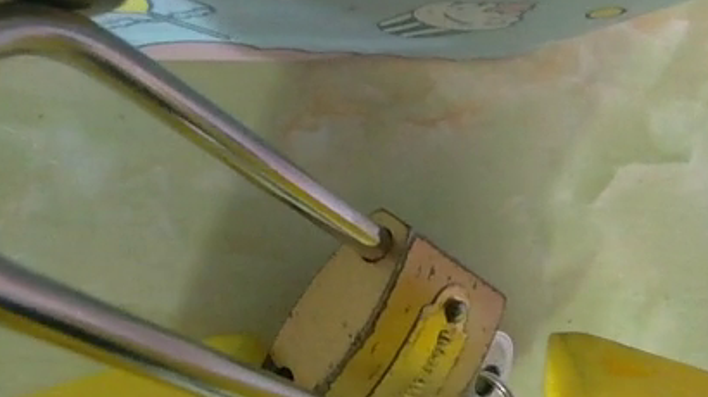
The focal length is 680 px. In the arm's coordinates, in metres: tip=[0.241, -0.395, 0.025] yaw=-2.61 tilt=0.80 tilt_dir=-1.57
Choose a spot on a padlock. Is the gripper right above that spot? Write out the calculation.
Padlock: pixel (387, 340)
Going straight down, the gripper lands at: (403, 325)
Offset right in the image ≈ -0.008 m
Offset up in the image ≈ 0.000 m
Image right, in the arm's axes = (cos(yaw), sin(yaw)) = (cos(-2.61), sin(-2.61)) = (-0.862, -0.507)
Image up, in the arm's axes = (-sin(yaw), cos(yaw)) = (0.507, -0.862)
Move = offset right × image right + offset up × image up = -0.008 × (-0.862, -0.507) + 0.000 × (0.507, -0.862) = (0.007, 0.004) m
Target = tip + move = (0.241, -0.395) + (0.007, 0.004) = (0.248, -0.391) m
Distance to move = √(0.007² + 0.004²) = 0.008 m
Lined up (within 0.02 m)? 0.008 < 0.02, so yes
